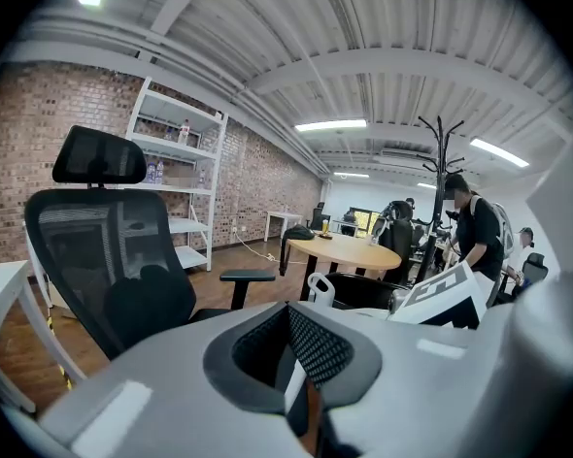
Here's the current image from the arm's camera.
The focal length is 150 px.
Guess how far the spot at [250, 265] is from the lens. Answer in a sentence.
Looking through the camera, the spot at [250, 265] is about 2.16 metres away.
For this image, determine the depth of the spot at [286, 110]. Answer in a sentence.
Looking through the camera, the spot at [286, 110] is about 2.61 metres away.
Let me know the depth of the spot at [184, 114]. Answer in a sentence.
The spot at [184, 114] appears at a camera distance of 1.13 metres.
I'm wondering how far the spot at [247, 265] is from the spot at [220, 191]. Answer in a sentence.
A string stretched from the spot at [220, 191] to the spot at [247, 265] would measure 1.29 metres.
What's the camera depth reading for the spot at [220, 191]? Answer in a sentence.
Seen from the camera, the spot at [220, 191] lies at a depth of 2.29 metres.
